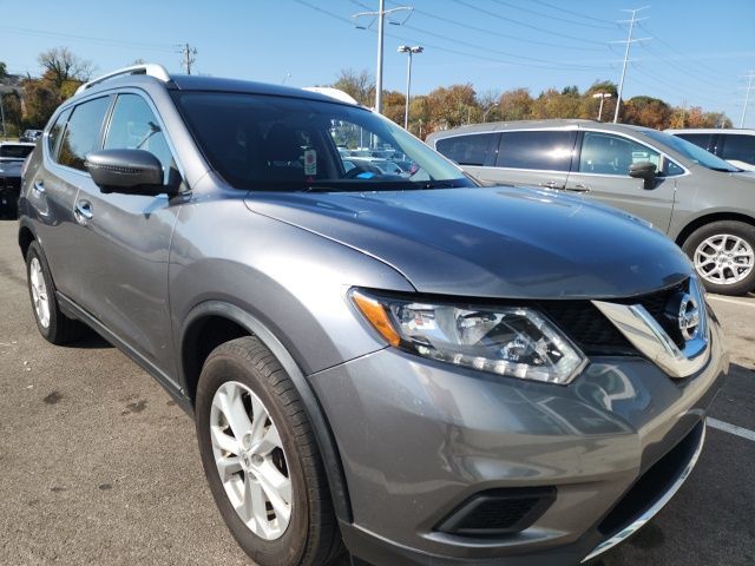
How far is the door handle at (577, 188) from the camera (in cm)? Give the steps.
Edge pixels: (566, 186), (589, 189)
Actual size: about 28.2 cm
Size in pixels = sqrt((589 - 566)^2 + (189 - 186)^2) = 23 px
Focal length: about 550 px
Distance = focal length * actual size / size in pixels = 550 * 28.2 / 23 = 674.3 cm
